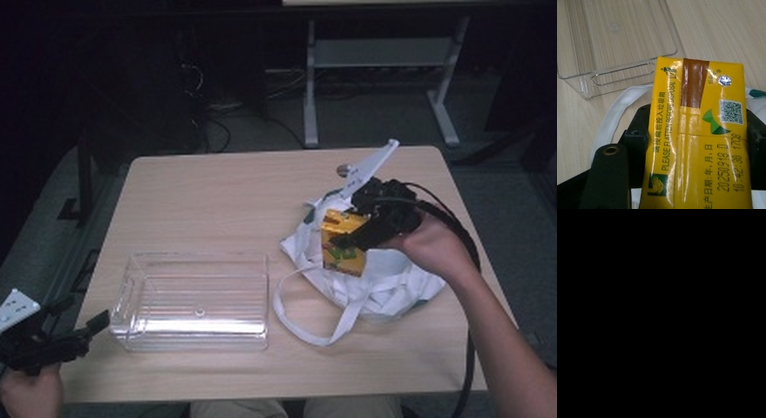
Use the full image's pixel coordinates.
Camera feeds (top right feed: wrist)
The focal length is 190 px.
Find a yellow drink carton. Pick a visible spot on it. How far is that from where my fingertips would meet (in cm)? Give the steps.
Where the fingertips would meet: at (688, 115), depth ≈ 11.2 cm
Yellow drink carton: at (698, 130), depth ≈ 7.8 cm
Ahead = object depth − fingertip depth = 7.8 − 11.2 = -3.4 cm
Right of the fingertips ≈ 0.1 cm
Down from the fingertips ≈ 0.4 cm
Total distance = √(ahead² + right² + down²) = √((-3.4)² + 0.1² + 0.4²) = 3.4 cm
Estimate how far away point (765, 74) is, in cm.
34.2
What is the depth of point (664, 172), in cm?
7.2
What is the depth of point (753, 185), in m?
0.077
